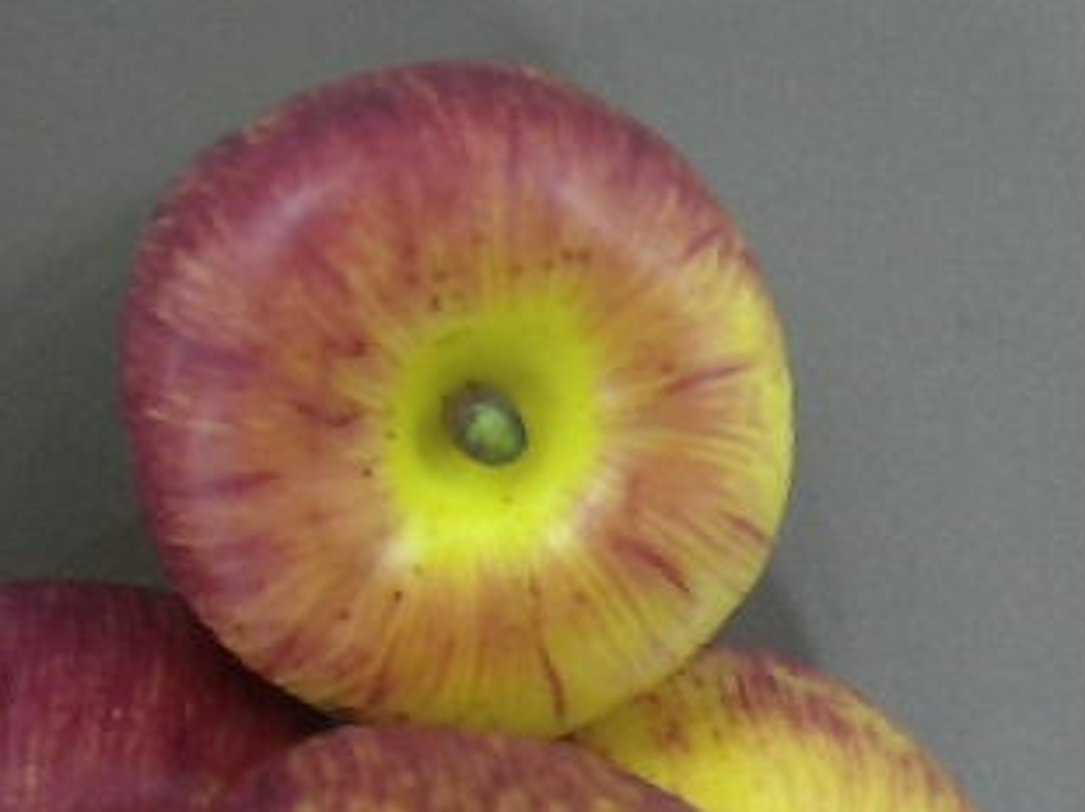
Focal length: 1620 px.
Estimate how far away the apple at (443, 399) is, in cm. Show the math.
Actual size ≈ 6.2 cm
Edges: (124, 399), (789, 399)
Apparent size = 789 - 124 = 665 px
Depth = focal length * actual size / apparent size = 1620 * 6.2 / 665 = 15.1 cm
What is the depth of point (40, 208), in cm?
20.7
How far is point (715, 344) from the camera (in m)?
0.147
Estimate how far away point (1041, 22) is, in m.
0.209
